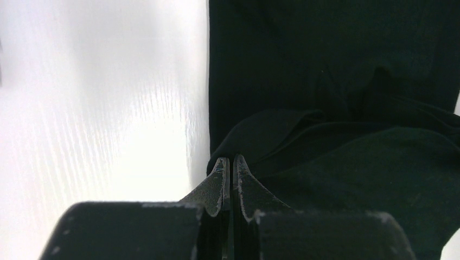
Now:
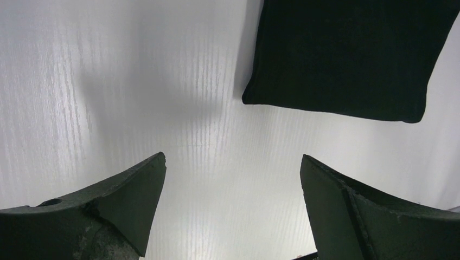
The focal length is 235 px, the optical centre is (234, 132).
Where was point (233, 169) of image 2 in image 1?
out of view
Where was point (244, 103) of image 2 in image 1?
out of view
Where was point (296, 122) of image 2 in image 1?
out of view
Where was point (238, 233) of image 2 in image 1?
out of view
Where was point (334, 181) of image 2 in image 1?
on the gripper
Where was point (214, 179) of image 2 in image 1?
out of view
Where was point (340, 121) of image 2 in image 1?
out of view
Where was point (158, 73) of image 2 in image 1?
out of view
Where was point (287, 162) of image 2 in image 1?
out of view
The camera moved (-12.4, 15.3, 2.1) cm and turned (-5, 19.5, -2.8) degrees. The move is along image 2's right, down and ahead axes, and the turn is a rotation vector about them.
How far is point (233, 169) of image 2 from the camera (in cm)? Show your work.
Match in image 1: out of view, so can't triangulate
Depth ≈ 22.6 cm
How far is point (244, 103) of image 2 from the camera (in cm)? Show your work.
Match in image 1: out of view, so can't triangulate
Depth ≈ 20.5 cm
